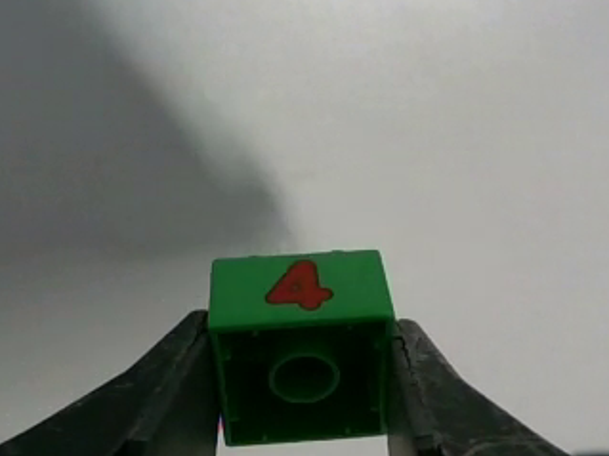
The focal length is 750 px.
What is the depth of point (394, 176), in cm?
18.4
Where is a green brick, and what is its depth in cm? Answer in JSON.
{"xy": [298, 323], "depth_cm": 12.6}
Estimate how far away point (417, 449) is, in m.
0.086
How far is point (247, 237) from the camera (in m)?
0.183
